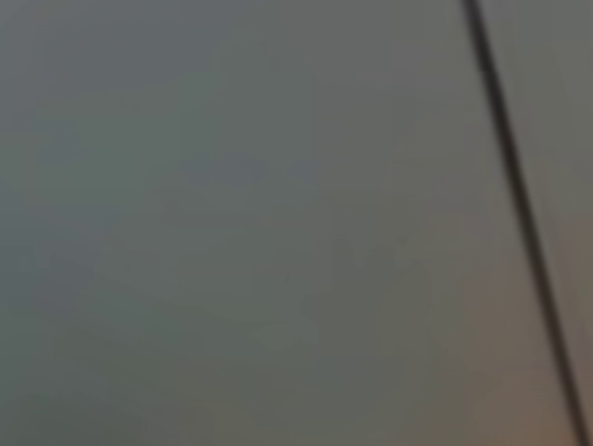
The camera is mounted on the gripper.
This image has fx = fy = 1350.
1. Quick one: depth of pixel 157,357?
Looks like 45.1 cm.
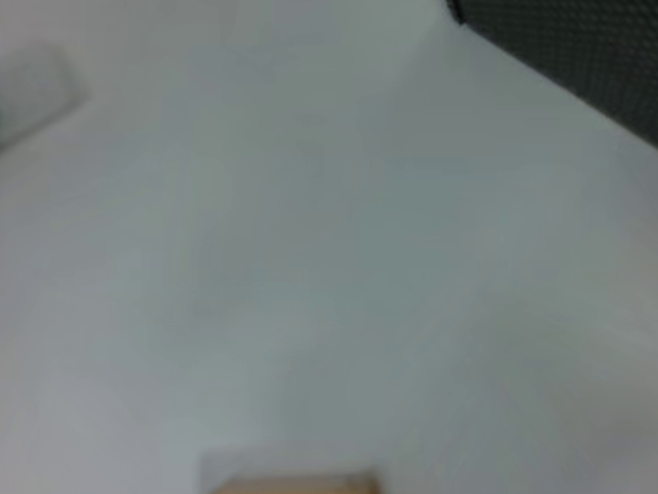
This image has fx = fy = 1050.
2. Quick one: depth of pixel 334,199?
Looks like 21.2 cm.
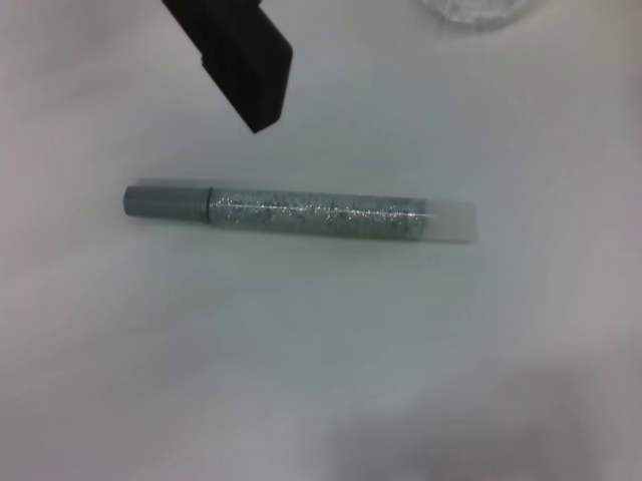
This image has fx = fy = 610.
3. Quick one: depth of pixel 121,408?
Looks like 21.8 cm.
